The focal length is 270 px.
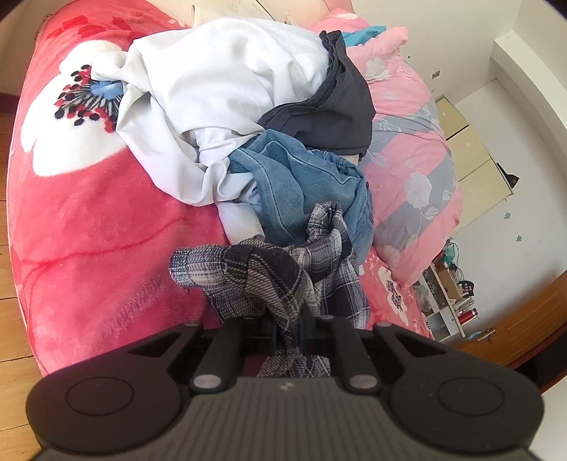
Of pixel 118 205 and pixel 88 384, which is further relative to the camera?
pixel 118 205

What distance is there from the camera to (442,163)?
766mm

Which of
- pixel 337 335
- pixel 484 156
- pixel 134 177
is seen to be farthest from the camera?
pixel 484 156

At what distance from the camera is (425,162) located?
0.727 m

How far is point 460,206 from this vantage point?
0.864 m

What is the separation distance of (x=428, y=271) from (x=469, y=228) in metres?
0.673

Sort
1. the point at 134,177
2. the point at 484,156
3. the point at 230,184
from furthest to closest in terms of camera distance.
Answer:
the point at 484,156 → the point at 230,184 → the point at 134,177

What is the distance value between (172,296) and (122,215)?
0.067 meters

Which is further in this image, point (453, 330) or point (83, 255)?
point (453, 330)

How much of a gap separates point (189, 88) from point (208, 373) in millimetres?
251

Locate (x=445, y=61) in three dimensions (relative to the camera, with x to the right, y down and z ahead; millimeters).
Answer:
(1213, -1373, 1362)

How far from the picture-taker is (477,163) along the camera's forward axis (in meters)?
1.747

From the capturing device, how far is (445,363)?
0.059 metres

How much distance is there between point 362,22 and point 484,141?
2.282 meters

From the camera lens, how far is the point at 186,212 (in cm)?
20.8

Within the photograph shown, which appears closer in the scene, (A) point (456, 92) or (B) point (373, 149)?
(B) point (373, 149)

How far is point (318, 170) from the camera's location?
0.273 m

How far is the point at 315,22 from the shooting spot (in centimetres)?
62.7

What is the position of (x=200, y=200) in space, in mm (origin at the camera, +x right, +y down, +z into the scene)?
(-71, -36, 211)

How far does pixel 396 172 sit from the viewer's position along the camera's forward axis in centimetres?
72.3

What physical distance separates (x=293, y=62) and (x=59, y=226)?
11.42 inches

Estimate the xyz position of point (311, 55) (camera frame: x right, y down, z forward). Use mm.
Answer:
(35, -256, 293)

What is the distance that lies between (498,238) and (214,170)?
2.818 meters
